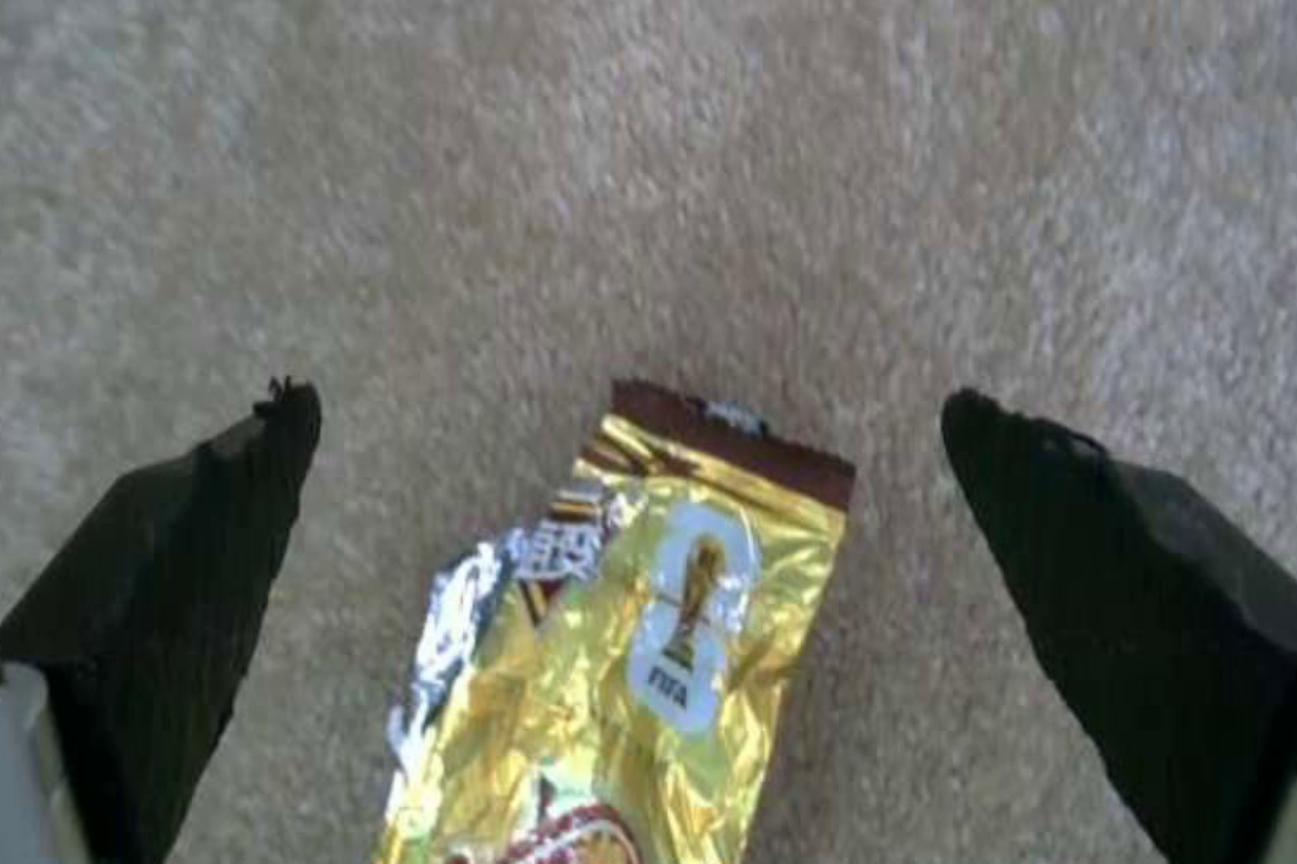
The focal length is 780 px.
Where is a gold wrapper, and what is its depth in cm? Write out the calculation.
Location: (644, 646)
Edge pixels: (482, 639), (774, 731)
Span in the image = sqrt((774 - 482)^2 + (731 - 639)^2) = 306 px
True span: about 6.0 cm
Depth = focal length * true span / span in the image = 780 * 6.0 / 306 = 15.3 cm
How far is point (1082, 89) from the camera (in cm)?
18.4
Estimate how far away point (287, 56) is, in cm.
18.6
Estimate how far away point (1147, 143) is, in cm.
18.3
